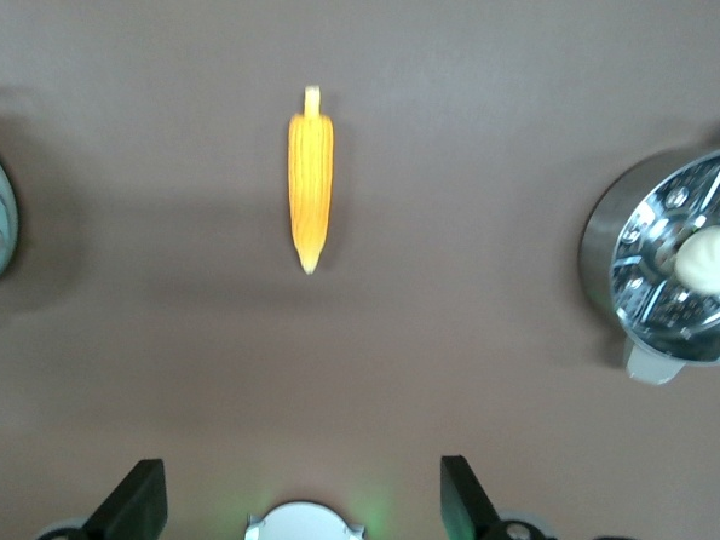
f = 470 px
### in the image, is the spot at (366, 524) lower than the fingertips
yes

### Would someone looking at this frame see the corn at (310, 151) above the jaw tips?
yes

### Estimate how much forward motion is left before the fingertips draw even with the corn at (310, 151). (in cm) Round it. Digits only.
39

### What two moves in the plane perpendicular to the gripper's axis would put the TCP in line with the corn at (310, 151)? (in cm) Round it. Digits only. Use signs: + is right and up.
[-1, 17]

